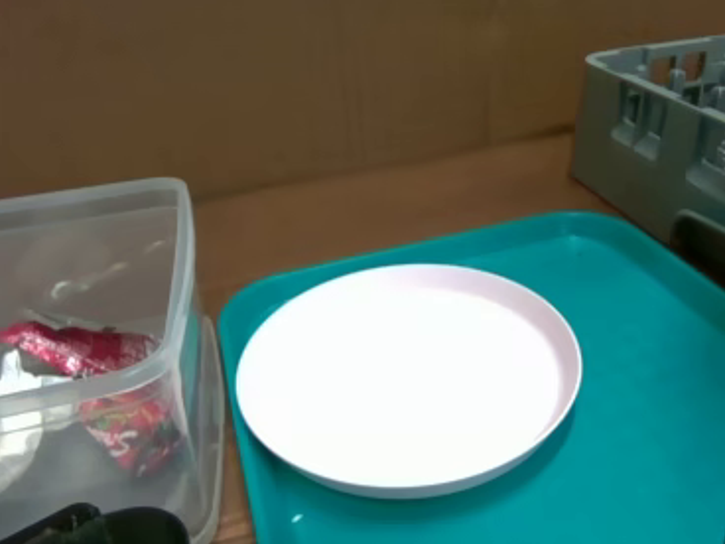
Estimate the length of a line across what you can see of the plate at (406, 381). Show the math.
Real size ≈ 18.2 cm
Edges: (237, 381), (580, 381)
Size in the image = 580 - 237 = 343 px
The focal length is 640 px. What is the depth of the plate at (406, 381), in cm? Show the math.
Depth = focal length * real size / size in the image = 640 * 18.2 / 343 = 34.0 cm
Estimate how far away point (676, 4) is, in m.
0.649
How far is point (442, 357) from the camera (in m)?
0.375
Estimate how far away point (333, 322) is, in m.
0.397
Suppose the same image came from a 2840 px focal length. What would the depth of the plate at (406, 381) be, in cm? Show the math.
Depth = focal length * real size / size in the image = 2840 * 18.2 / 343 = 150.7 cm
